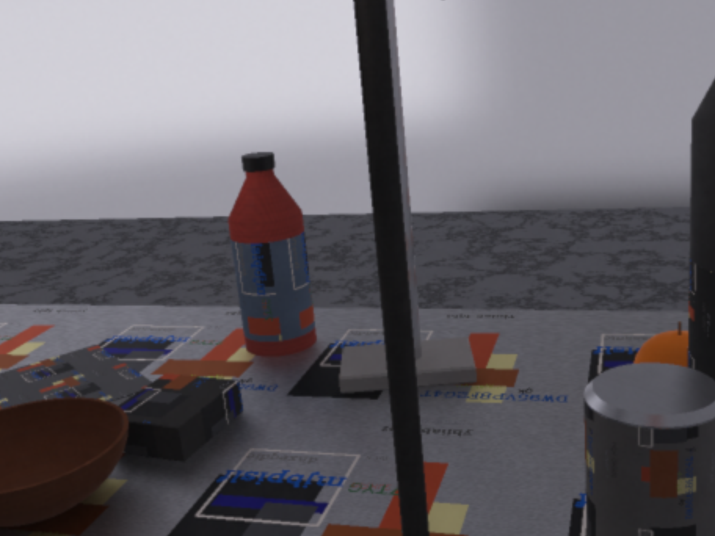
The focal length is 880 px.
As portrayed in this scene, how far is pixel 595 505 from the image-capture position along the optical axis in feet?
1.392

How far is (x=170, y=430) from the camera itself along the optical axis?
644 millimetres

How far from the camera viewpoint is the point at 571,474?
57.9 cm

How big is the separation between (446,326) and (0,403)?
40.6 centimetres

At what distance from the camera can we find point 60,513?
1.921 ft

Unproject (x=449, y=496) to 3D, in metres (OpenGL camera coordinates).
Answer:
(0.059, -0.147, -0.569)

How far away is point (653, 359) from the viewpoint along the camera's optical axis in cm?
62.4

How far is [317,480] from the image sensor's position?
0.604 m

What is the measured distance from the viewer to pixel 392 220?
1.227 feet

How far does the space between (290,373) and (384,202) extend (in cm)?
43.8

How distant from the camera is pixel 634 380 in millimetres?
426

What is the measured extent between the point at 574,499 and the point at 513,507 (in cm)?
3.9

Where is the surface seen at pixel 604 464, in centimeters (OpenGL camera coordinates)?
(11.5, -9.2, -41.0)
